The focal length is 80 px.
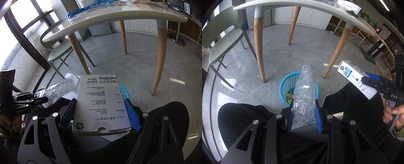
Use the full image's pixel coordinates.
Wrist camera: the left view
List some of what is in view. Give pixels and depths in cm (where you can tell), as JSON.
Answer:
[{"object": "blue basket", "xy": [124, 92], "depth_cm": 48.3}, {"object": "flat white box", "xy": [101, 103], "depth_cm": 11.0}, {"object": "crumpled clear plastic bottle", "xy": [58, 90]}, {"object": "pale counter", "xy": [113, 16]}, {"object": "grey floor", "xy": [139, 63], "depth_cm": 90.7}]

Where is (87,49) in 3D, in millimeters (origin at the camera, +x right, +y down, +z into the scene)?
(-250, -589, 1413)

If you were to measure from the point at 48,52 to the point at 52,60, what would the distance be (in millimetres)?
1781

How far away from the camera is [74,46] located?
0.484 m

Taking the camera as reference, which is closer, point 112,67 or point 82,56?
point 82,56

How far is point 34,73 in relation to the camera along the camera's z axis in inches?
71.47

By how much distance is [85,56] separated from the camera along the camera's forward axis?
4.268 feet

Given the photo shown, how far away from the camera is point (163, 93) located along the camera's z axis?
2.028ft

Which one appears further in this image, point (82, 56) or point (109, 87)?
point (82, 56)

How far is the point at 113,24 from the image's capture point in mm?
1363

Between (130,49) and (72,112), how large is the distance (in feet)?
3.984

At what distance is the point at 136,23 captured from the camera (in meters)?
1.088

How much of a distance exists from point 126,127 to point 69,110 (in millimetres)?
74

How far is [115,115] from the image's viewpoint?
0.318ft

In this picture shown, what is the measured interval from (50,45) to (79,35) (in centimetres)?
98.8

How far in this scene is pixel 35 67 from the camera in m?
1.939

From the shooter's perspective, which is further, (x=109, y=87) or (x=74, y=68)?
(x=74, y=68)

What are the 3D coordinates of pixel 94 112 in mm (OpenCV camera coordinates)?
(-9, 44, 98)
